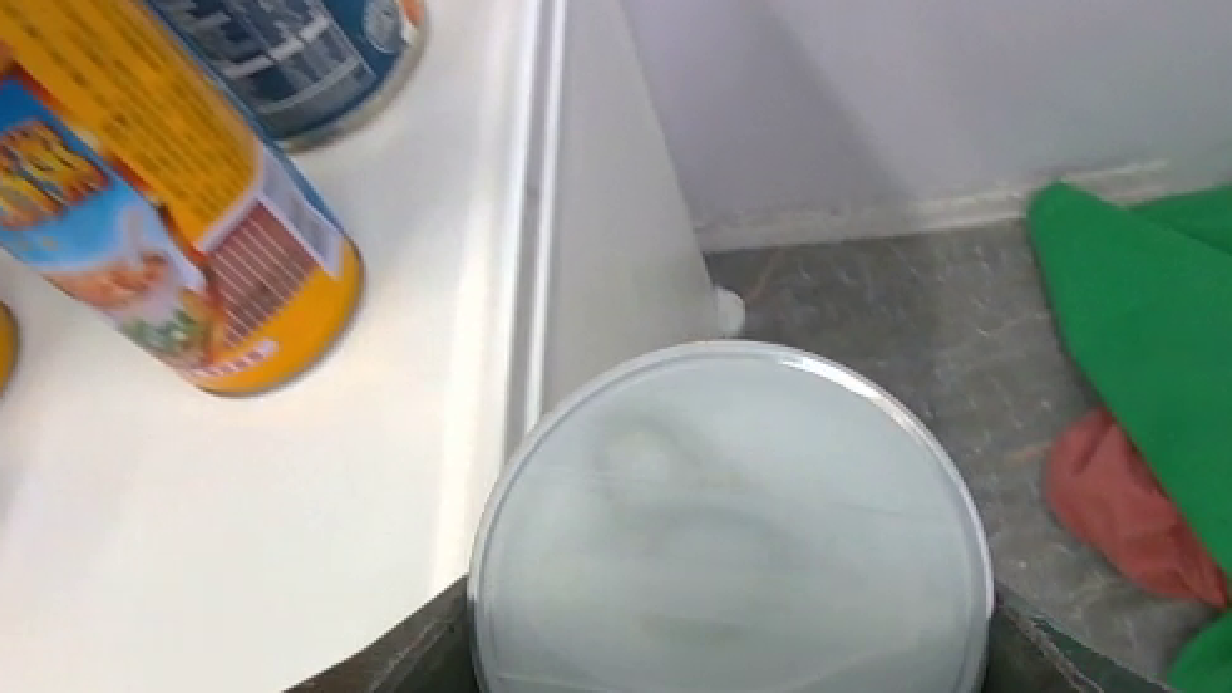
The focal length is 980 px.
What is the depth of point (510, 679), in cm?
12.7
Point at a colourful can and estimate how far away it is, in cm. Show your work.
Position in the image: (101, 159)
Edge pixels: (1, 242), (195, 67)
Apparent size = √((195 − 1)² + (242 − 67)²) = 261 px
Actual size ≈ 5.8 cm
Distance from the camera = focal length × actual size / apparent size = 980 × 5.8 / 261 = 21.8 cm
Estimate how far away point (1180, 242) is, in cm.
56.2
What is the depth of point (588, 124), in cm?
33.4
